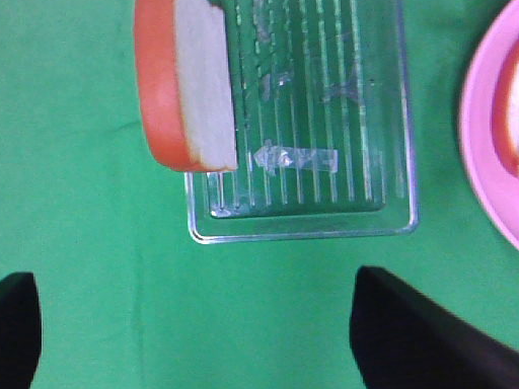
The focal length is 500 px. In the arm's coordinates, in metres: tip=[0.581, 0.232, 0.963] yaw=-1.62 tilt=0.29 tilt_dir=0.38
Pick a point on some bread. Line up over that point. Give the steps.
Bread: at (180, 48)
Where the gripper would land: (228, 187)
Gap right in the picture ≈ -0.018 m
Gap up in the picture ≈ 0.076 m
Picture right, in the arm's axes = (cos(yaw), sin(yaw)) = (cos(-1.62), sin(-1.62)) = (-0.049, -0.999)
Picture up, in the arm's axes = (-sin(yaw), cos(yaw)) = (0.999, -0.049)
Move = gap right · picture right + gap up · picture up = -0.018 · (-0.049, -0.999) + 0.076 · (0.999, -0.049) = (0.077, 0.014) m
Target = tip + move = (0.581, 0.232) + (0.077, 0.014) = (0.658, 0.246) m
Distance to move = √(0.077² + 0.014²) = 0.078 m
Already lined up (within 0.02 m)? 0.078 ≥ 0.02, so no
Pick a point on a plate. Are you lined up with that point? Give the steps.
Plate: at (496, 187)
Where the gripper would land: (228, 187)
Gap right in the picture ≈ 0.166 m
Gap up in the picture ≈ 0.008 m
Picture right, in the arm's axes = (cos(yaw), sin(yaw)) = (cos(-1.62), sin(-1.62)) = (-0.049, -0.999)
Picture up, in the arm's axes = (-sin(yaw), cos(yaw)) = (0.999, -0.049)
Move = gap right · picture right + gap up · picture up = 0.166 · (-0.049, -0.999) + 0.008 · (0.999, -0.049) = (0.000, -0.166) m
Target = tip + move = (0.581, 0.232) + (0.000, -0.166) = (0.581, 0.066) m
Distance to move = √(0.000² + (-0.166)²) = 0.166 m
Lined up (within 0.02 m)? 0.166 ≥ 0.02, so no
